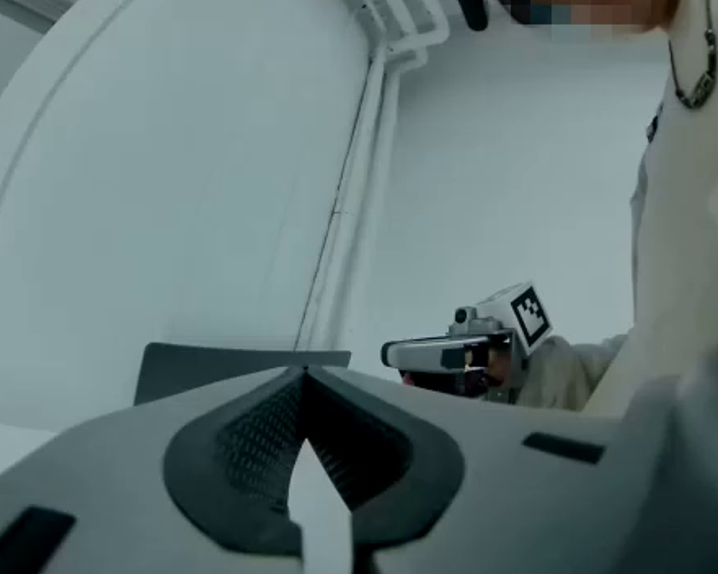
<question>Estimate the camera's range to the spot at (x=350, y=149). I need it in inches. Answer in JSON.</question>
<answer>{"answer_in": 40.6}</answer>
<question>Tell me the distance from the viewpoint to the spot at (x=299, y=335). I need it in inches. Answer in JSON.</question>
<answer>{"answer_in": 36.9}</answer>
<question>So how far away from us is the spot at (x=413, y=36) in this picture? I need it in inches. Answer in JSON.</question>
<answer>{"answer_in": 40.6}</answer>
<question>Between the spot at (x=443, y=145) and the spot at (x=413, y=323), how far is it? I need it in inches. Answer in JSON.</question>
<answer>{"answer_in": 33.9}</answer>
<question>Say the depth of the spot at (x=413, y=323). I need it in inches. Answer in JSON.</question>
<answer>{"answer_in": 40.1}</answer>
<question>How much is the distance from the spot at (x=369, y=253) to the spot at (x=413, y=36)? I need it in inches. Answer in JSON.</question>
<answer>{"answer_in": 52.3}</answer>
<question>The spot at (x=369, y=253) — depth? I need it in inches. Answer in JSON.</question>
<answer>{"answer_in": 44.4}</answer>
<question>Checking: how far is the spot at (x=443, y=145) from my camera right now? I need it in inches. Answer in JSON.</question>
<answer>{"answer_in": 43.6}</answer>
